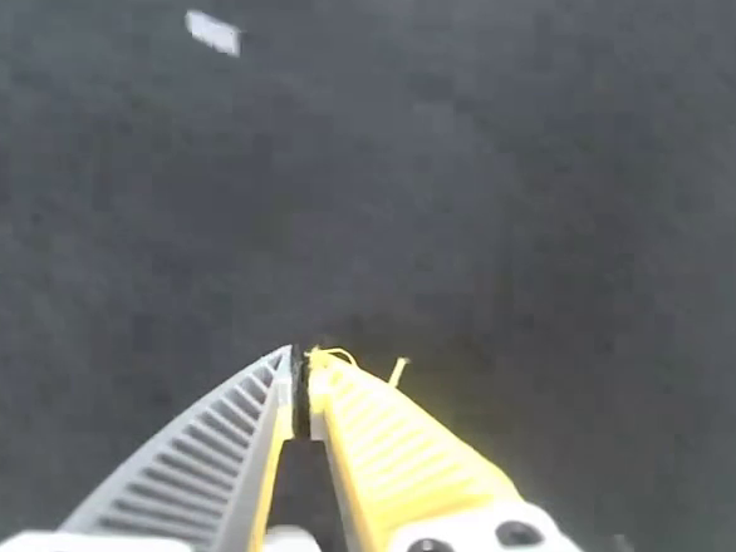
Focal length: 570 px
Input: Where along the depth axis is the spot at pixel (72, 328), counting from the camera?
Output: 0.140 m.
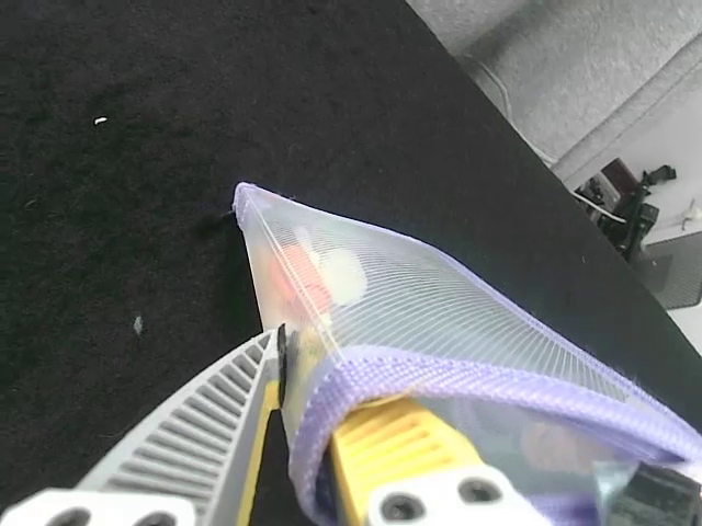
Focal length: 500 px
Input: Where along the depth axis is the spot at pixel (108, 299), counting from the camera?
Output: 0.251 m.
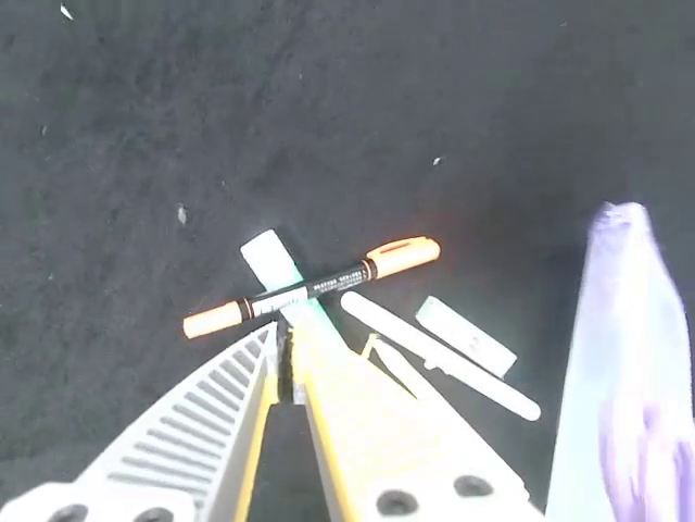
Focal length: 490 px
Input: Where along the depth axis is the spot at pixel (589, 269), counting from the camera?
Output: 0.290 m.
